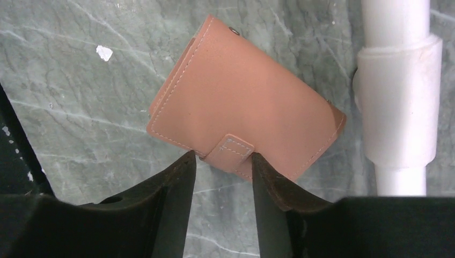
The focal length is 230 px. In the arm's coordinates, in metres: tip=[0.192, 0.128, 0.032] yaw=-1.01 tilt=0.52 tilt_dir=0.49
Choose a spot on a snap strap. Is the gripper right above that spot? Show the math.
Snap strap: at (230, 150)
Spot straight below the gripper: (222, 157)
Gap right in the image ≈ 0.005 m
Gap up in the image ≈ 0.006 m
Image right, in the arm's axes = (cos(yaw), sin(yaw)) = (cos(-1.01), sin(-1.01)) = (0.532, -0.847)
Image up, in the arm's axes = (-sin(yaw), cos(yaw)) = (0.847, 0.532)
Move = gap right * image right + gap up * image up = 0.005 * (0.532, -0.847) + 0.006 * (0.847, 0.532) = (0.008, -0.001) m
Goal = tip + move = (0.192, 0.128) + (0.008, -0.001) = (0.200, 0.127) m
Distance to move = sqrt(0.008^2 + (-0.001)^2) = 0.008 m
Lined up (within 0.02 m)? 0.008 < 0.02, so yes
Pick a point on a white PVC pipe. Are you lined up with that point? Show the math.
White PVC pipe: at (397, 80)
Spot straight below the gripper: (222, 157)
Gap right in the image ≈ 0.080 m
Gap up in the image ≈ 0.052 m
Image right, in the arm's axes = (cos(yaw), sin(yaw)) = (cos(-1.01), sin(-1.01)) = (0.532, -0.847)
Image up, in the arm's axes = (-sin(yaw), cos(yaw)) = (0.847, 0.532)
Move = gap right * image right + gap up * image up = 0.080 * (0.532, -0.847) + 0.052 * (0.847, 0.532) = (0.087, -0.040) m
Goal = tip + move = (0.192, 0.128) + (0.087, -0.040) = (0.279, 0.088) m
Distance to move = sqrt(0.087^2 + (-0.040)^2) = 0.096 m
Lined up (within 0.02 m)? 0.096 >= 0.02, so no
